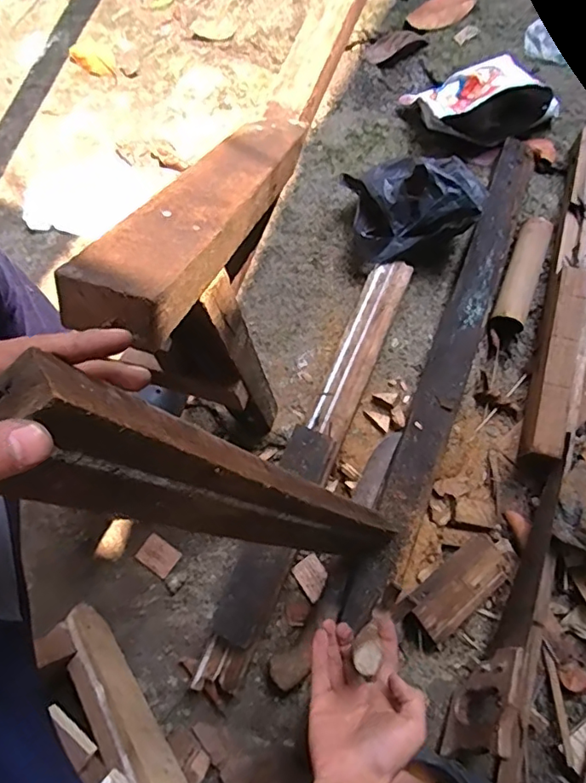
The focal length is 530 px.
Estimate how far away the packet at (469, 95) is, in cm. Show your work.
Edge pixels: (399, 99), (558, 112)
True size ≈ 26.7 cm
Size in pixels = sqrt((558 - 399)^2 + (112 - 99)^2) = 160 px
Distance from the camera = focal length * true size / size in pixels = 530 * 26.7 / 160 = 88.4 cm
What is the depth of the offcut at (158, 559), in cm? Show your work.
Edge pixels: (142, 544), (173, 568)
True size ≈ 5.6 cm
Size in pixels = sqrt((173 - 142)^2 + (568 - 544)^2) = 39 px
Distance from the camera = focal length * true size / size in pixels = 530 * 5.6 / 39 = 76.1 cm
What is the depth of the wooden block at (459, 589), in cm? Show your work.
Edge pixels: (420, 626), (501, 550)
True size ≈ 14.7 cm
Size in pixels = sqrt((501 - 420)^2 + (626 - 550)^2) = 111 px
Distance from the camera = focal length * true size / size in pixels = 530 * 14.7 / 111 = 70.2 cm
